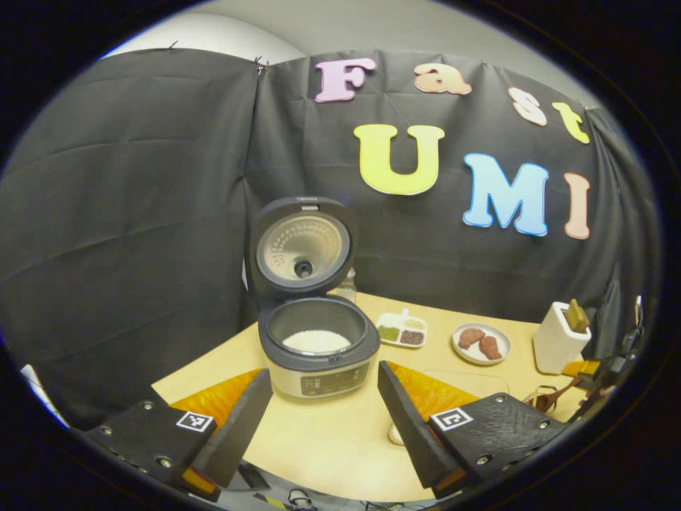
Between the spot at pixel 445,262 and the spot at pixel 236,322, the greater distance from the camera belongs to the spot at pixel 236,322.
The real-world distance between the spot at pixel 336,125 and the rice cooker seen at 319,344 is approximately 92 centimeters.
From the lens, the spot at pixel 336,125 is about 82 centimeters away.
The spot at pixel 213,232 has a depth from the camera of 87 centimeters.
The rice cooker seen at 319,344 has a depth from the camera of 52 centimeters.
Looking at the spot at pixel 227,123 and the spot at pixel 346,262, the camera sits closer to the spot at pixel 346,262.
